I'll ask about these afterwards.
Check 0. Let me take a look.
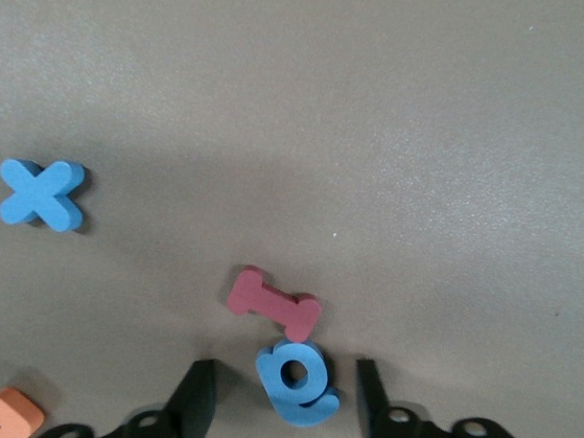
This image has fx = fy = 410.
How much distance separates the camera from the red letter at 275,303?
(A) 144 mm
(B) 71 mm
A

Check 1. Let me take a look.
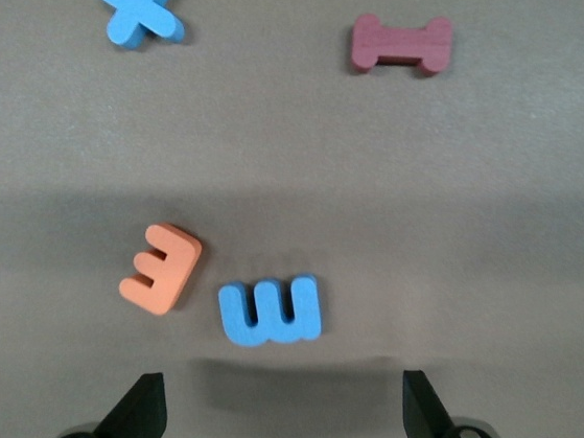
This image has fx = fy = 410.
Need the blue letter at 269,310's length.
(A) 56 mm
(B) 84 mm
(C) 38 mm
C

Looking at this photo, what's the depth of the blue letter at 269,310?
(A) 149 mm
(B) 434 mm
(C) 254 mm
A

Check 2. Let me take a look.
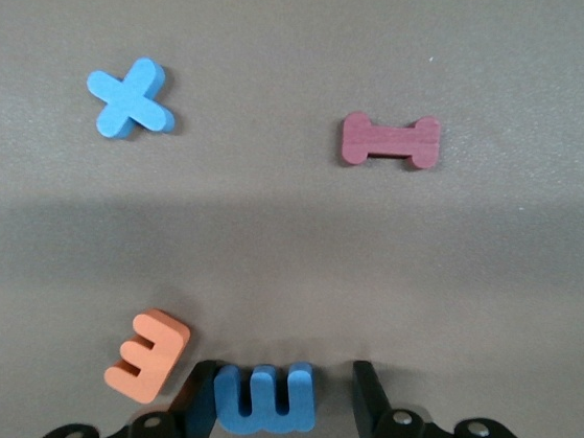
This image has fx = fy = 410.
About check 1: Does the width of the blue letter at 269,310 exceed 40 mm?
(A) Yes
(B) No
B

